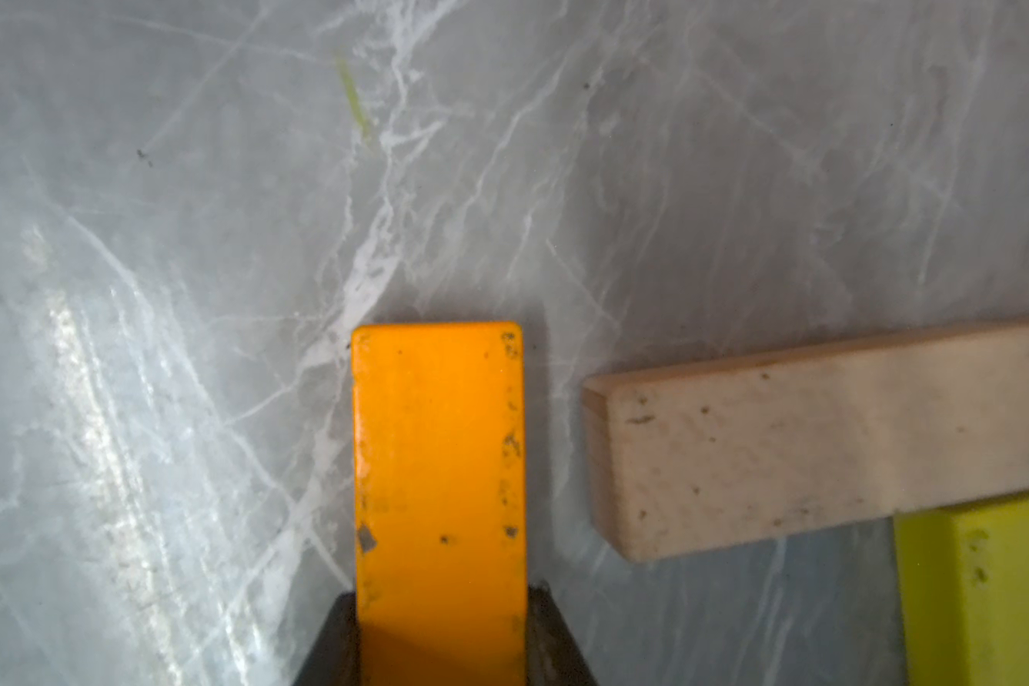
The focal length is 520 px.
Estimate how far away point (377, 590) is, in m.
0.087
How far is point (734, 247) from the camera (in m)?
0.108
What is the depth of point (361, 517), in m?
0.087
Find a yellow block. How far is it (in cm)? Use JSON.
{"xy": [440, 377], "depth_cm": 8.8}
